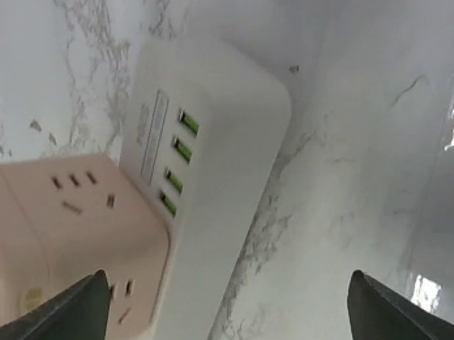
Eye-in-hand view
- In image pixels, stepping by dx = x of the plug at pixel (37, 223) minus x of the white power strip moves you which way, left or right?
A: left
B: right
- A
- Sharing only one half of the picture, right or left, which half would mostly show the plug?
A: left
B: right
- A
